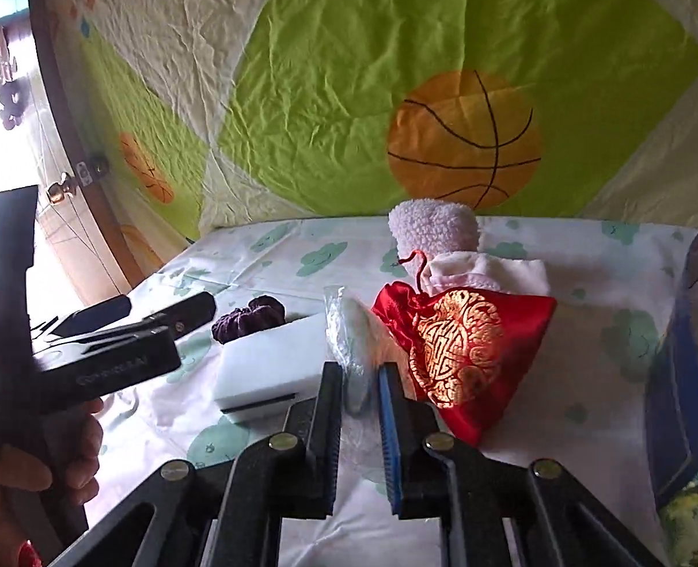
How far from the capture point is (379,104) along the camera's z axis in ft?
0.967

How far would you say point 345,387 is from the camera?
0.116m

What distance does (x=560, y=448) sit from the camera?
5.46 inches

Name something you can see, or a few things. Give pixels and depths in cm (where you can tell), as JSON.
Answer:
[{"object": "crinkly clear plastic bag", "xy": [350, 341]}, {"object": "red gold-embroidered pouch", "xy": [462, 346], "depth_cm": 16.6}]

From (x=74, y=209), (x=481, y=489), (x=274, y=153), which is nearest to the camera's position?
(x=481, y=489)

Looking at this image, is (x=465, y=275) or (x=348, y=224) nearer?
(x=465, y=275)

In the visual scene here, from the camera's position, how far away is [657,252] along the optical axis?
215 mm

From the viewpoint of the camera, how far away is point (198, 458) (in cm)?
19.6

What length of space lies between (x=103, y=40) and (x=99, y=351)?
0.610 meters

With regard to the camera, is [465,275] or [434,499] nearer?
[434,499]

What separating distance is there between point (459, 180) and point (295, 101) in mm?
185

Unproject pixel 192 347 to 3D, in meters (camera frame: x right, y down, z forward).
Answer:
(-0.145, 0.059, 0.301)

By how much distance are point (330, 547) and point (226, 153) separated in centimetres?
44.4

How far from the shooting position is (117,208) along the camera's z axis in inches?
27.04

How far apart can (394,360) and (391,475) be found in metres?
0.058

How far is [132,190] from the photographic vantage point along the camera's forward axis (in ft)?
2.209

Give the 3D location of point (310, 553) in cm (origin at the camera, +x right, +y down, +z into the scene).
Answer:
(-1.9, 12.8, 13.1)

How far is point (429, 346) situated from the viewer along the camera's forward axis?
0.619ft
